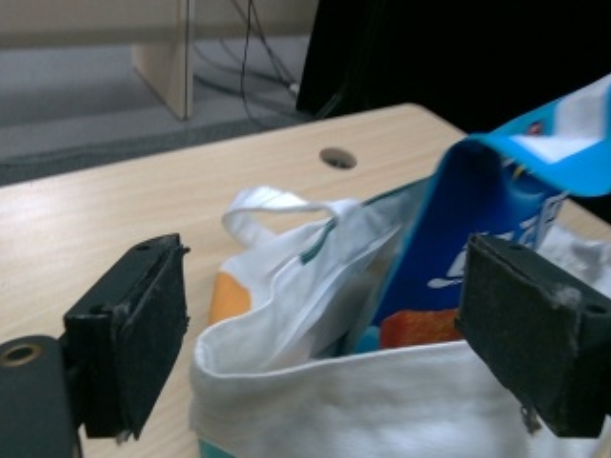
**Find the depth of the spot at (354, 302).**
About 10.0 in from the camera.

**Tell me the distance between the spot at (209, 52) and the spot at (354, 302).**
Straight line: 83.4 in.

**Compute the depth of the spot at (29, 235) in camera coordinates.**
The depth is 13.3 in.

